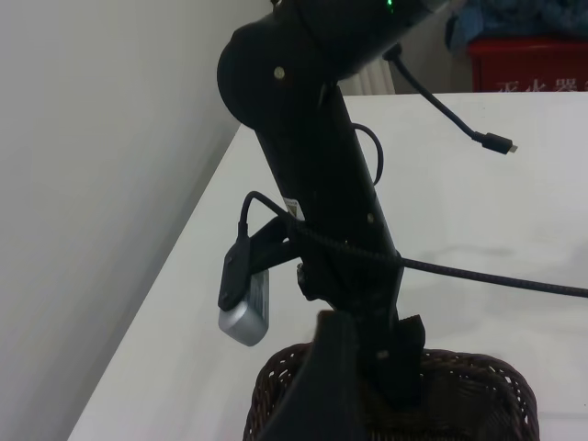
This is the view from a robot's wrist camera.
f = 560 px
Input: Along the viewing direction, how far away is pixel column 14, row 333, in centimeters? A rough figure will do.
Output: 61 cm
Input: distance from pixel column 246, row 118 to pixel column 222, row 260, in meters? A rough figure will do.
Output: 0.42 m
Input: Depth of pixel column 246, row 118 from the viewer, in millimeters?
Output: 308 mm
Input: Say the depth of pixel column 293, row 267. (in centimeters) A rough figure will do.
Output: 67 cm
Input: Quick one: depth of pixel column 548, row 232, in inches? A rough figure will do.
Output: 24 in
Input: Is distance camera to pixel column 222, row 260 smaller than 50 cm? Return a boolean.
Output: false
